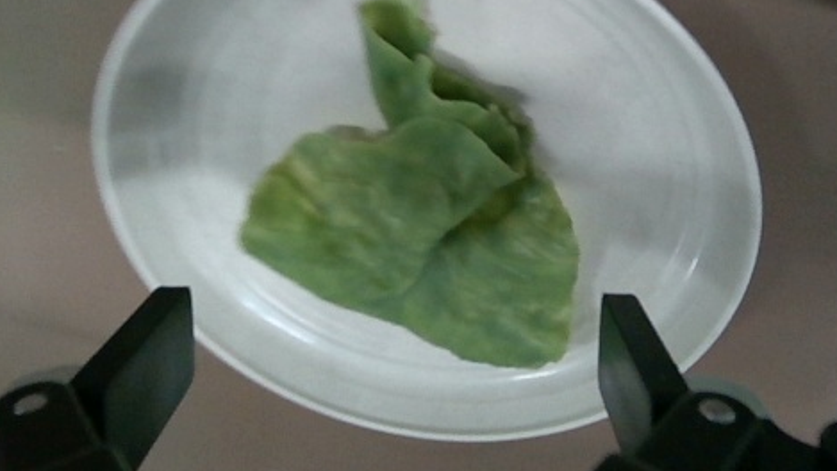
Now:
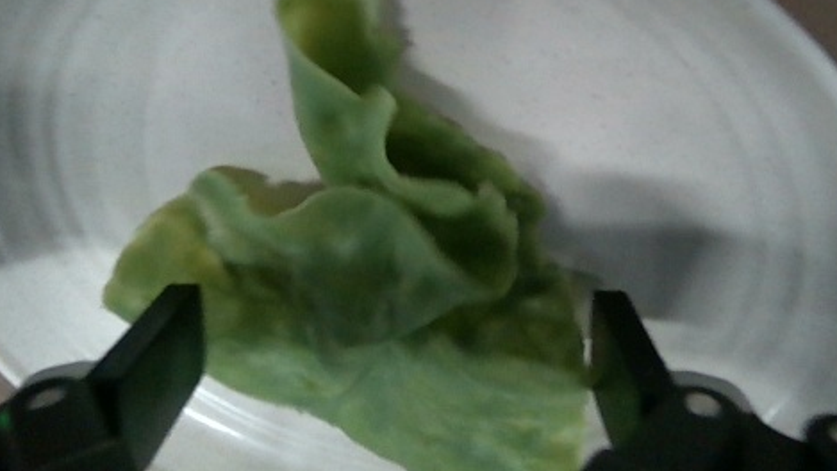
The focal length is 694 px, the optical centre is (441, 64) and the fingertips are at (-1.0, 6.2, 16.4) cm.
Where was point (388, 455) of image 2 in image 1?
[436, 340]
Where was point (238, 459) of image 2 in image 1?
[309, 362]
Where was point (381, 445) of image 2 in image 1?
[433, 330]
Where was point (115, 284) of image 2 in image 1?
[245, 221]
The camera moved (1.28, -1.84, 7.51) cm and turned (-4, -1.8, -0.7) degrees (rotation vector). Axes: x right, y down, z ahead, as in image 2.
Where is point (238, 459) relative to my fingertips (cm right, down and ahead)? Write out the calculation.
Same point in image 1: (309, 362)
Lens distortion: small
Corrected for the turn = (309, 362) rotated by (4, 1.8, 0.7) degrees = (331, 303)
Parallax in y = 303 − 459 = -156 px
Pixels from centre = 303 − 64 = 239 px
Depth = (focal length × move down − pixels from centre × move ahead) / parallax = (694 × (-1.84) − 239 × 7.51) / (-156) = (-1276.96 − 1794.89) / (-156) = -3071.85 / (-156) = 19.7 cm
Right of the camera = (x − centre x) × depth / focal length = (238 − 441) × 19.7 / 694 = -5.8 cm
Down from the camera = (y − centre y) × depth / focal length = (459 − 64) × 19.7 / 694 = 11.2 cm
From the fingertips = (right, down, depth) − fingertips = (-5.8, 11.2, 19.7) − (-1.0, 6.2, 16.4) = (-4.8, 5.0, 3.3) cm
Between the fingers? no
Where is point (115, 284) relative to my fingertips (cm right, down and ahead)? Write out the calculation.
Same point in image 1: (245, 221)
Lens distortion: small
Corrected for the turn = (245, 221) rotated by (4, 1.8, 0.7) degrees = (269, 167)
Parallax in x = 269 − 115 = 154 px
Pixels from centre = 269 − 441 = -172 px
Depth = (focal length × move right − pixels from centre × move ahead) / parallax = (694 × 1.28 − (-172) × 7.51) / 154 = (888.32 − (-1291.72)) / 154 = 2180.04 / 154 = 14.2 cm
Right of the camera = (x − centre x) × depth / focal length = (115 − 441) × 14.2 / 694 = -6.7 cm
Down from the camera = (y − centre y) × depth / focal length = (284 − 64) × 14.2 / 694 = 4.5 cm
From the fingertips = (right, down, depth) − fingertips = (-6.7, 4.5, 14.2) − (-1.0, 6.2, 16.4) = (-5.7, -1.7, -2.2) cm
Between the fingers? no
